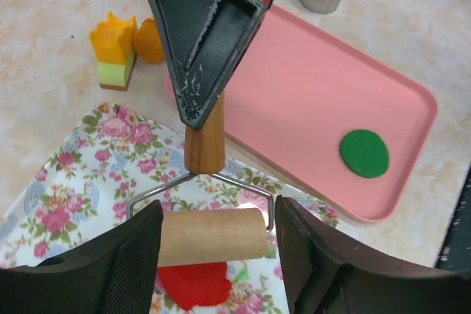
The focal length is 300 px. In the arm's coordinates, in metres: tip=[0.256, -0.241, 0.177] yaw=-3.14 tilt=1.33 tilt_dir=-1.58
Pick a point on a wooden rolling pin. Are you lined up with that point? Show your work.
Wooden rolling pin: pixel (206, 236)
Going straight down, the gripper lands at: (217, 242)
Offset right in the picture ≈ -0.008 m
Offset up in the picture ≈ 0.004 m
Picture right, in the arm's axes = (cos(yaw), sin(yaw)) = (cos(-3.14), sin(-3.14)) = (-1.000, -0.002)
Picture up, in the arm's axes = (-sin(yaw), cos(yaw)) = (0.002, -1.000)
Move = offset right * picture right + offset up * picture up = -0.008 * (-1.000, -0.002) + 0.004 * (0.002, -1.000) = (0.008, -0.004) m
Goal = tip + move = (0.256, -0.241) + (0.008, -0.004) = (0.264, -0.245) m
Length of the move = sqrt(0.008^2 + (-0.004)^2) = 0.009 m
Lined up (within 0.02 m)? 0.009 < 0.02, so yes
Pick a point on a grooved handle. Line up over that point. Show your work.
Grooved handle: pixel (204, 140)
Going straight down, the gripper lands at: (217, 242)
Offset right in the picture ≈ -0.011 m
Offset up in the picture ≈ 0.054 m
Picture right, in the arm's axes = (cos(yaw), sin(yaw)) = (cos(-3.14), sin(-3.14)) = (-1.000, -0.002)
Picture up, in the arm's axes = (-sin(yaw), cos(yaw)) = (0.002, -1.000)
Move = offset right * picture right + offset up * picture up = -0.011 * (-1.000, -0.002) + 0.054 * (0.002, -1.000) = (0.011, -0.054) m
Goal = tip + move = (0.256, -0.241) + (0.011, -0.054) = (0.267, -0.295) m
Length of the move = sqrt(0.011^2 + (-0.054)^2) = 0.055 m
Lined up to begin with (within 0.02 m)? 0.055 >= 0.02, so no
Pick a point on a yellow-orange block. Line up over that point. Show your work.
Yellow-orange block: pixel (111, 37)
Going straight down, the gripper lands at: (217, 242)
Offset right in the picture ≈ -0.118 m
Offset up in the picture ≈ 0.217 m
Picture right, in the arm's axes = (cos(yaw), sin(yaw)) = (cos(-3.14), sin(-3.14)) = (-1.000, -0.002)
Picture up, in the arm's axes = (-sin(yaw), cos(yaw)) = (0.002, -1.000)
Move = offset right * picture right + offset up * picture up = -0.118 * (-1.000, -0.002) + 0.217 * (0.002, -1.000) = (0.118, -0.217) m
Goal = tip + move = (0.256, -0.241) + (0.118, -0.217) = (0.374, -0.458) m
Length of the move = sqrt(0.118^2 + (-0.217)^2) = 0.247 m
Lined up to begin with (within 0.02 m)? 0.247 >= 0.02, so no
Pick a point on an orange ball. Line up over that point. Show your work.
Orange ball: pixel (147, 45)
Going straight down, the gripper lands at: (217, 242)
Offset right in the picture ≈ -0.085 m
Offset up in the picture ≈ 0.237 m
Picture right, in the arm's axes = (cos(yaw), sin(yaw)) = (cos(-3.14), sin(-3.14)) = (-1.000, -0.002)
Picture up, in the arm's axes = (-sin(yaw), cos(yaw)) = (0.002, -1.000)
Move = offset right * picture right + offset up * picture up = -0.085 * (-1.000, -0.002) + 0.237 * (0.002, -1.000) = (0.085, -0.237) m
Goal = tip + move = (0.256, -0.241) + (0.085, -0.237) = (0.341, -0.478) m
Length of the move = sqrt(0.085^2 + (-0.237)^2) = 0.252 m
Lined up to begin with (within 0.02 m)? 0.252 >= 0.02, so no
